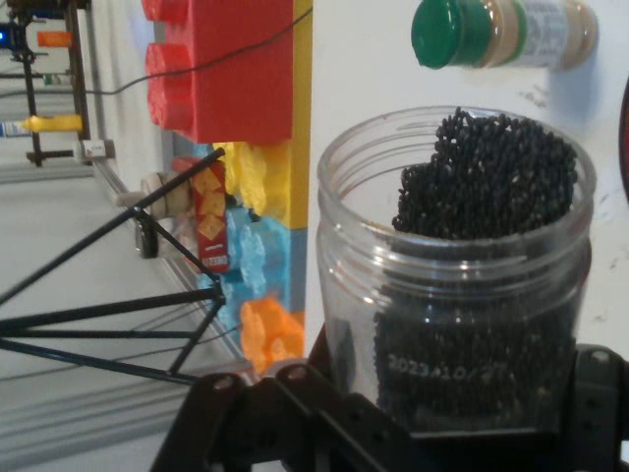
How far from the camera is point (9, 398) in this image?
1.094 metres

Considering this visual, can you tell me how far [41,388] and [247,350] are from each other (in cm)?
38.9

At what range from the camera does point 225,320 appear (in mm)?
1184

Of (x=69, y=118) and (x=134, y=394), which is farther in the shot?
(x=69, y=118)

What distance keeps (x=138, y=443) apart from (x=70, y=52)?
1402mm

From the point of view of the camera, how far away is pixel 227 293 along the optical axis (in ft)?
3.769

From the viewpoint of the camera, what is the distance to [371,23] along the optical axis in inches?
20.46

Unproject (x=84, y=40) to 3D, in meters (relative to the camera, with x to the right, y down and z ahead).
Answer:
(-0.790, -0.659, 2.039)

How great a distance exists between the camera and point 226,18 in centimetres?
81.3

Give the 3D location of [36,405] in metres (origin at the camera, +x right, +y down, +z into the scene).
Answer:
(-0.499, 0.305, 1.070)

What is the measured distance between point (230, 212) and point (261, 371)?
29.5 centimetres

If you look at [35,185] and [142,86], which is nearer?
[142,86]

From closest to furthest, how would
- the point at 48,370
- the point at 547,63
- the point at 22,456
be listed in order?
the point at 547,63
the point at 22,456
the point at 48,370

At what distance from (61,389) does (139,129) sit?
650 mm

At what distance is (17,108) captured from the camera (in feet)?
8.814

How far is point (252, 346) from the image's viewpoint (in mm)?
1068

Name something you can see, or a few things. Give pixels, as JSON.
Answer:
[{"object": "jar", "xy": [452, 286]}]

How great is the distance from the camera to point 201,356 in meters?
1.189
